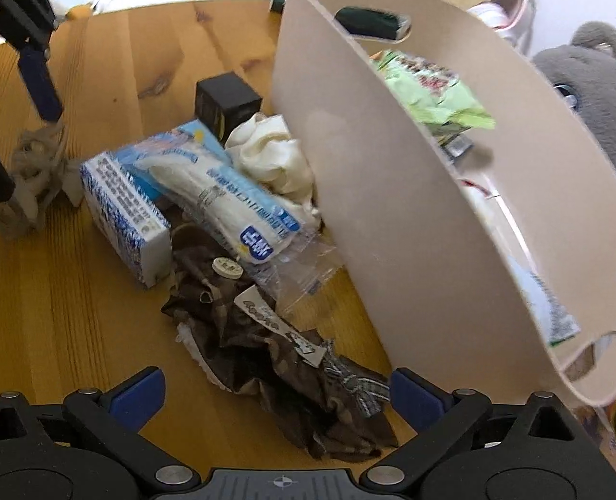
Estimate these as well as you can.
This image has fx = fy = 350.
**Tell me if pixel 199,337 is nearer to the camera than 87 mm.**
no

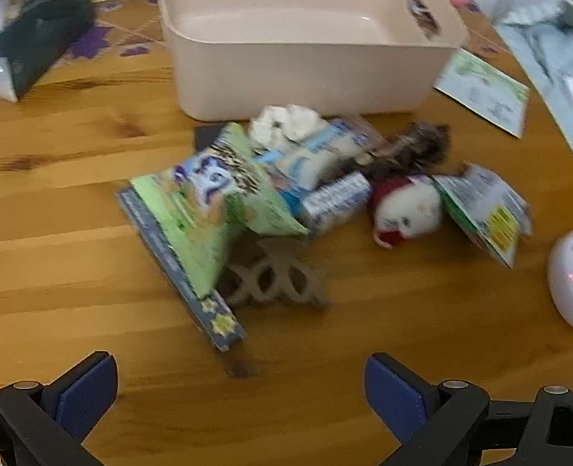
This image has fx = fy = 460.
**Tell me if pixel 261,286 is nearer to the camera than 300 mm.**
no

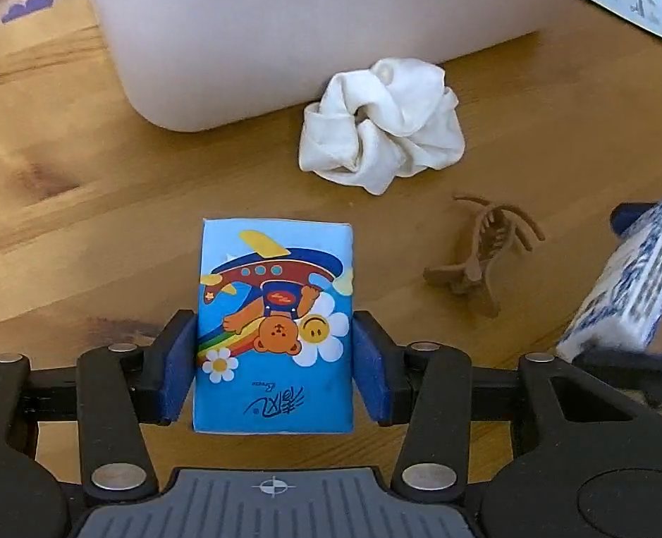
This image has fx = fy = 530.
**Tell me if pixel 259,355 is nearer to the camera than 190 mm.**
yes

